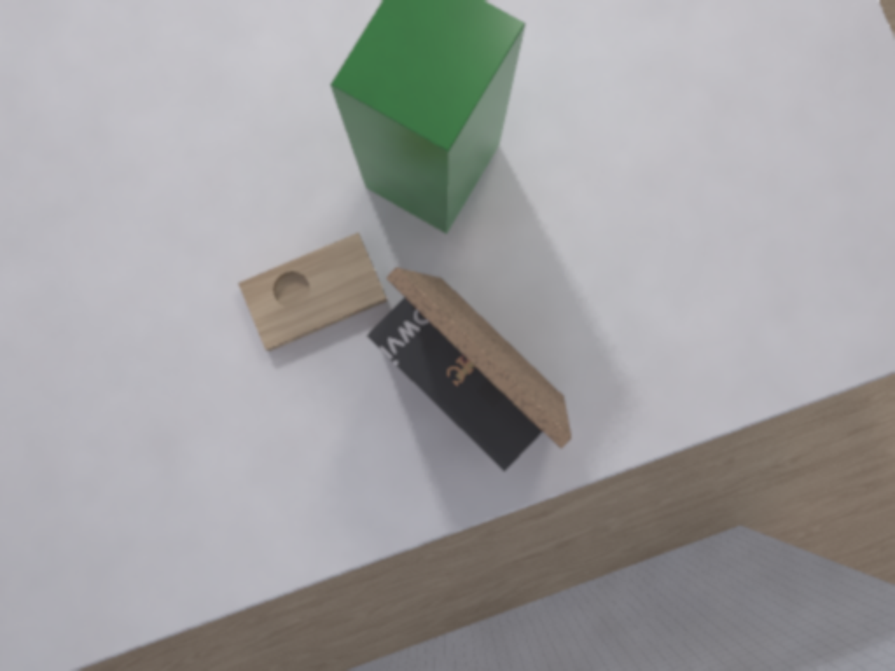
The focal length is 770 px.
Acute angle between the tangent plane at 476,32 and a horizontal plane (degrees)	0
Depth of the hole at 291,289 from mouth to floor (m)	0.009
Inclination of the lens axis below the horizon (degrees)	84
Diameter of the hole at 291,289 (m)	0.028
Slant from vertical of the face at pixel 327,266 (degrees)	90
